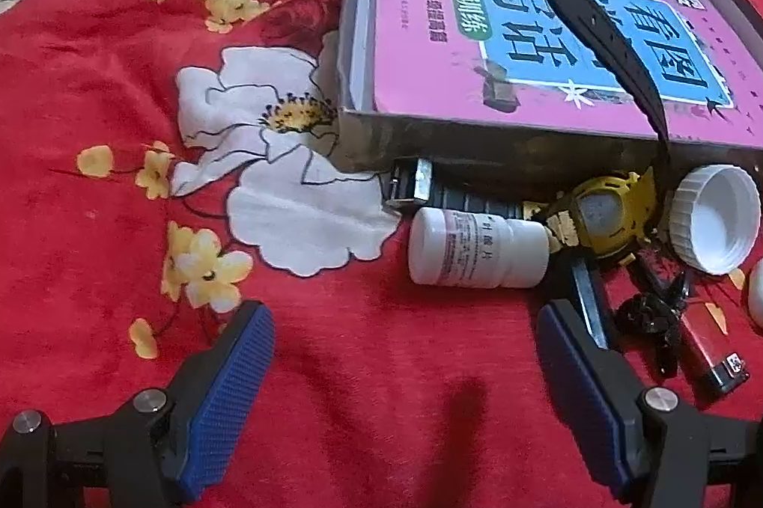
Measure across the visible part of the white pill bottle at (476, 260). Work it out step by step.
Physical size ≈ 2.5 cm
Edge pixels: (474, 287), (482, 214)
Size in the image = √((482 − 474)² + (287 − 214)²) = 73 px
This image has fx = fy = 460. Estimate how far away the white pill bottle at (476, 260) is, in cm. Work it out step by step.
Distance from the camera = focal length × physical size / size in the image = 460 × 2.5 / 73 = 15.8 cm
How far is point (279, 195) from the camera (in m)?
0.165
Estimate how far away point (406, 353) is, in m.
0.143
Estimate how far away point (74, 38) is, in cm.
21.3
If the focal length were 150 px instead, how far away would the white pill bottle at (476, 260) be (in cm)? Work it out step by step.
Distance from the camera = focal length × physical size / size in the image = 150 × 2.5 / 73 = 5.1 cm
